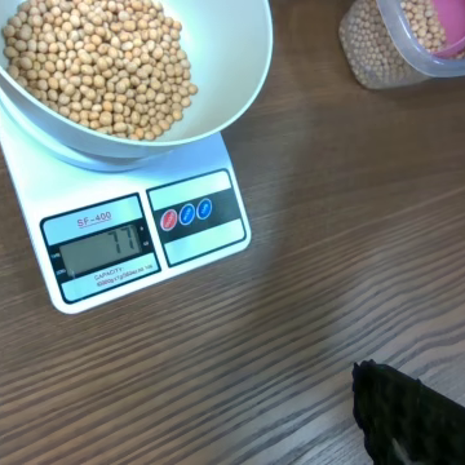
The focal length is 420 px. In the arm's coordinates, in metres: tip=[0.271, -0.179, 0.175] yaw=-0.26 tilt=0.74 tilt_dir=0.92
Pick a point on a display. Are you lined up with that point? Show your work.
Display: pixel (100, 242)
Going straight down, the gripper lands at: (70, 345)
Gap right in the image ≈ 0.012 m
Gap up in the image ≈ 0.064 m
Image right, in the arm's axes = (cos(yaw), sin(yaw)) = (cos(-0.26), sin(-0.26)) = (0.966, -0.257)
Image up, in the arm's axes = (-sin(yaw), cos(yaw)) = (0.257, 0.966)
Move = gap right · image right + gap up · image up = 0.012 · (0.966, -0.257) + 0.064 · (0.257, 0.966) = (0.028, 0.059) m
New position = tip + move = (0.271, -0.179) + (0.028, 0.059) = (0.299, -0.120) m
Length of the move = √(0.028² + 0.059²) = 0.065 m
Lined up (within 0.02 m)? 0.065 ≥ 0.02, so no
